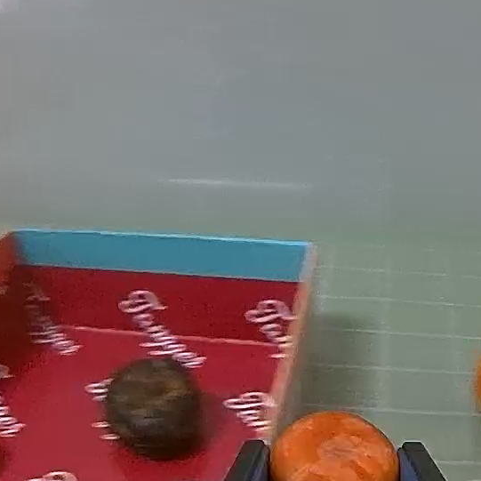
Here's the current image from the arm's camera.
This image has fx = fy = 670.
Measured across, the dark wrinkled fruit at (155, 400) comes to 3.8 cm.
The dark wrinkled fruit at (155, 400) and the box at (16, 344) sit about 12.1 cm from each other.
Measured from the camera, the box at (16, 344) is 32.2 cm away.
